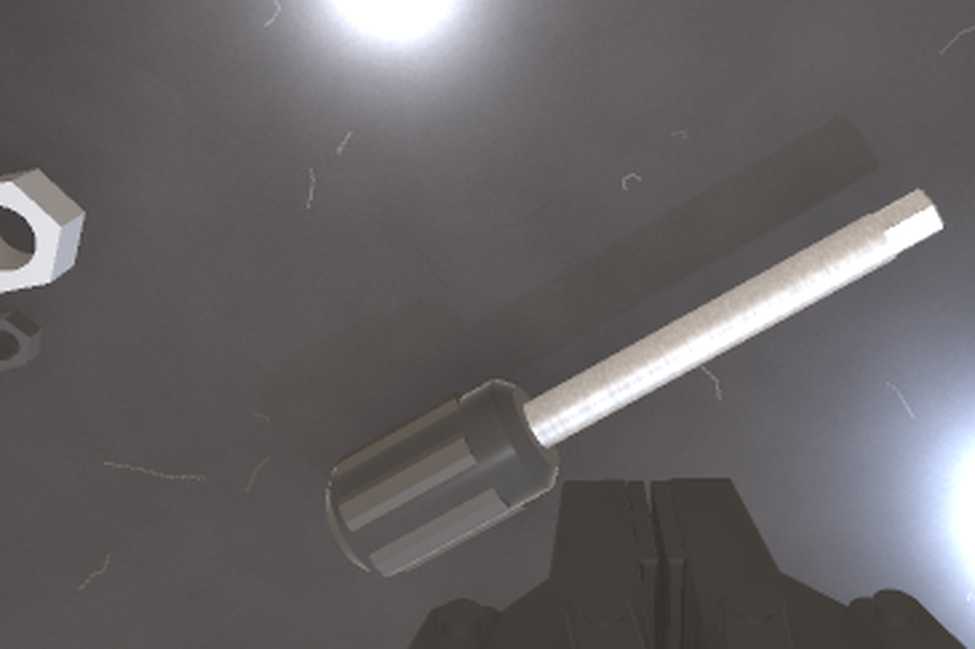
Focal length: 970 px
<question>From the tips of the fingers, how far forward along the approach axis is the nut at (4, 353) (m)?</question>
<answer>around 0.06m</answer>
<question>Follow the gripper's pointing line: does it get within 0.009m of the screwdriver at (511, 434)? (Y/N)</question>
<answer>N</answer>
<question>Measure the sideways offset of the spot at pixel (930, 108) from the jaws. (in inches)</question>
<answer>right: 2in</answer>
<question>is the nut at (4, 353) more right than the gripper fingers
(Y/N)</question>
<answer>N</answer>
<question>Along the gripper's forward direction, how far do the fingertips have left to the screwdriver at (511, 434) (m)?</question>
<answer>around 0.04m</answer>
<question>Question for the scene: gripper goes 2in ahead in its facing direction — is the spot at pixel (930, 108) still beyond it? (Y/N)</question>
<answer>Y</answer>
